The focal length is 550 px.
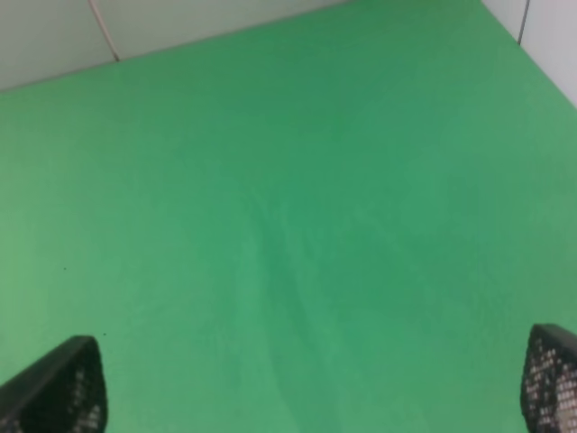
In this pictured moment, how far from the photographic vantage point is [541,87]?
51.0 cm

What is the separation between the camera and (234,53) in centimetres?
61.3

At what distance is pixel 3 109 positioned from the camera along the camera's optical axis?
603 millimetres

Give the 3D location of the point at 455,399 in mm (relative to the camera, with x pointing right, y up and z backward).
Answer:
(102, -113, -344)

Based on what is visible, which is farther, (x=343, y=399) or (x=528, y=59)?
(x=528, y=59)

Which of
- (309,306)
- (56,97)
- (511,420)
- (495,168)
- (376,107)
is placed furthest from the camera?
(56,97)

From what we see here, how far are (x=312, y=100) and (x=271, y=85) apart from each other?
0.052 meters

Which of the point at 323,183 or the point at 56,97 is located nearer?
the point at 323,183

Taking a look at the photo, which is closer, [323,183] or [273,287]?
[273,287]

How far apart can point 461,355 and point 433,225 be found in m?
0.108

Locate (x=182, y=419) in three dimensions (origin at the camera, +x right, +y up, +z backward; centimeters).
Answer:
(-7.0, -13.1, -35.8)

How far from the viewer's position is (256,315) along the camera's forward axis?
0.401 metres

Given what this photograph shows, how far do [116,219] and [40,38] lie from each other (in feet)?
0.821

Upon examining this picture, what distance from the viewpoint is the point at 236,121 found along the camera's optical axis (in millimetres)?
541

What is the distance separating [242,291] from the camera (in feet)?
1.362

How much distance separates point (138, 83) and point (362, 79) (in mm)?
243

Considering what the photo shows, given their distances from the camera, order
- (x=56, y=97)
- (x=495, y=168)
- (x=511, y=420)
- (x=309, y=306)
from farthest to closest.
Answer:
(x=56, y=97)
(x=495, y=168)
(x=309, y=306)
(x=511, y=420)

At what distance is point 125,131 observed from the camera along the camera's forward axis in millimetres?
554

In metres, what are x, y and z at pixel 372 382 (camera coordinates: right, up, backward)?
(0.053, -0.107, -0.357)

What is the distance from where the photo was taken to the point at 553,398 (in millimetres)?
99

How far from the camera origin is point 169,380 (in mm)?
377

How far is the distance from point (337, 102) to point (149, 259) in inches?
9.29

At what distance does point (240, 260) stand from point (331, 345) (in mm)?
104
